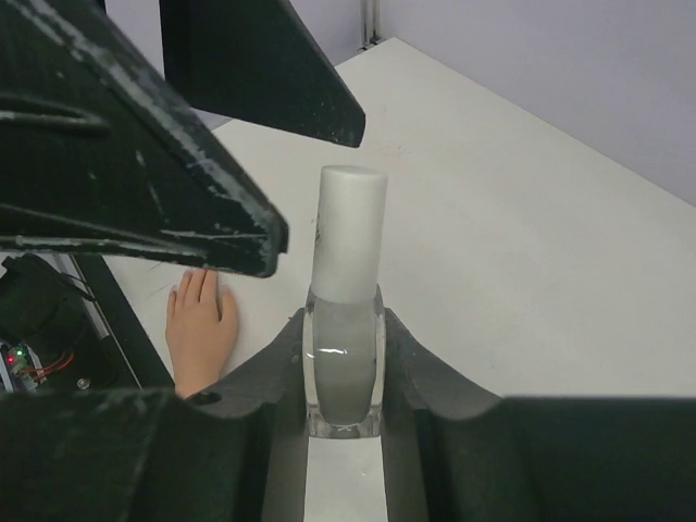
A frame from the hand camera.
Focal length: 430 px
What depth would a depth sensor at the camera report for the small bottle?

0.103 m

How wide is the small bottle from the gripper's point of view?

0.019 m

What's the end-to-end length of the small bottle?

0.069 m

